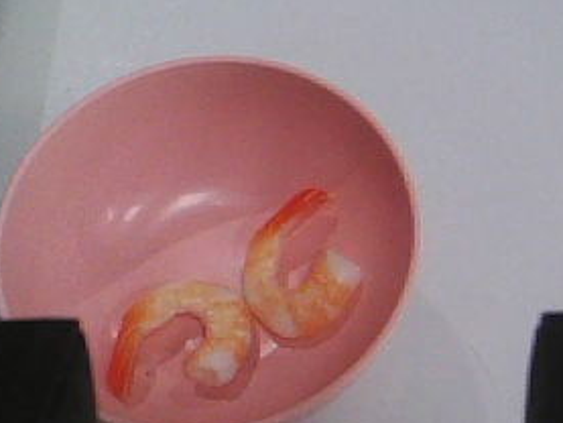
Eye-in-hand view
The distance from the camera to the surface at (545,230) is 377 millimeters.
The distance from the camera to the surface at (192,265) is 370 millimeters.
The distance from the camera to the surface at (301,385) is 338 millimeters.
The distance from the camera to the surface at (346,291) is 347 millimeters.
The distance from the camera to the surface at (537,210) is 382 millimeters.
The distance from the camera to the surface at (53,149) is 339 millimeters.
